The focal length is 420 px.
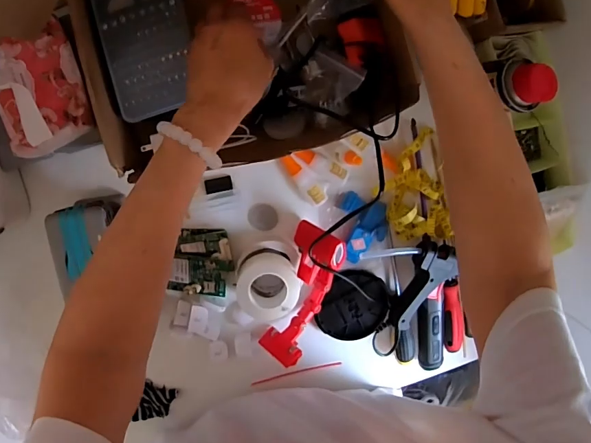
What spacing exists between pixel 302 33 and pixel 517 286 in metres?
0.326

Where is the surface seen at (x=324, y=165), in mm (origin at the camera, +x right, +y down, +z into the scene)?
(31, -61, 454)

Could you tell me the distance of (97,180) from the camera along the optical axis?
17.10 inches

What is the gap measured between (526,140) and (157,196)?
432mm

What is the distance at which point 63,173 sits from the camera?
43.3 cm

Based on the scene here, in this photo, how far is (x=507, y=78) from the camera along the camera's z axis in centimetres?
32.0

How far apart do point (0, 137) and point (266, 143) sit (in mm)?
306

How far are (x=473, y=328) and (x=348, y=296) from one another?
21.2 centimetres

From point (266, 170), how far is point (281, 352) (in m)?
0.207

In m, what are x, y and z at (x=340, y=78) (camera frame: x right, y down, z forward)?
(0.046, -0.140, 0.396)

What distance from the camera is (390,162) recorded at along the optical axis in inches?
17.98

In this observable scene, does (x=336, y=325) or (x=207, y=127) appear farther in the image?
(x=336, y=325)

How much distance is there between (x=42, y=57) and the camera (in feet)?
1.078

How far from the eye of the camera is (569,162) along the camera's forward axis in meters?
0.425

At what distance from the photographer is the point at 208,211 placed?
1.500 ft

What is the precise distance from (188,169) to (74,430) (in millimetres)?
193

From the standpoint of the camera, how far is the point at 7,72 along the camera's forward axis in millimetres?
304

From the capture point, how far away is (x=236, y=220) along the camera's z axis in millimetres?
466

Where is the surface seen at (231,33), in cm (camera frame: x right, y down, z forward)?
(-4.9, -15.3, 31.4)
